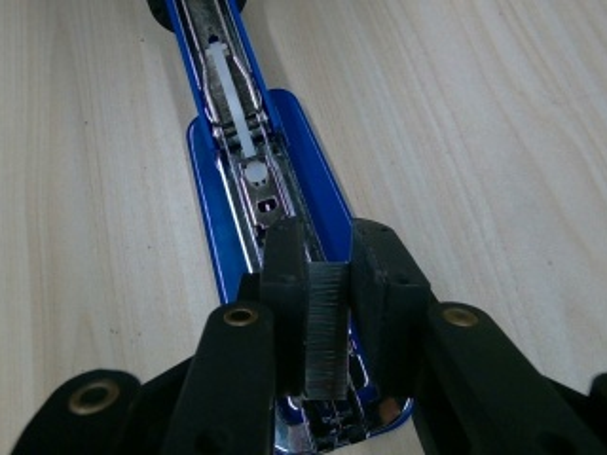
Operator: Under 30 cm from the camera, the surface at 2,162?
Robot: yes
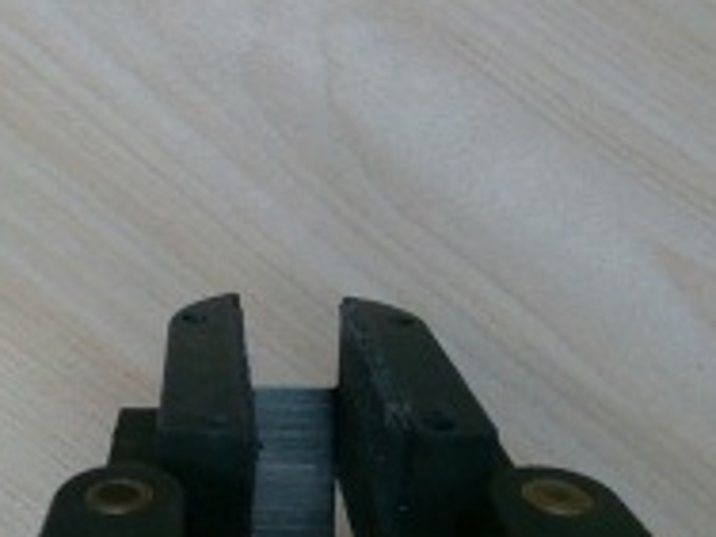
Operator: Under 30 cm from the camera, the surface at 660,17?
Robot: yes
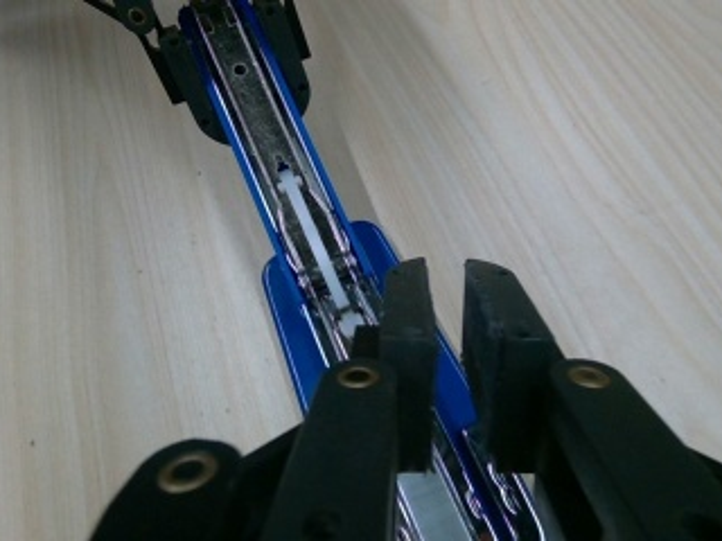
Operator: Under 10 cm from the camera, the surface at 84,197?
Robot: no
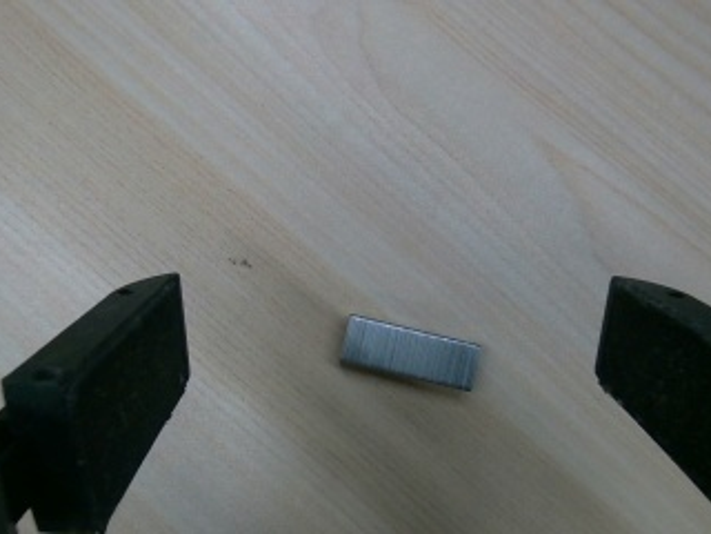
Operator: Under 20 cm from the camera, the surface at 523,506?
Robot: yes
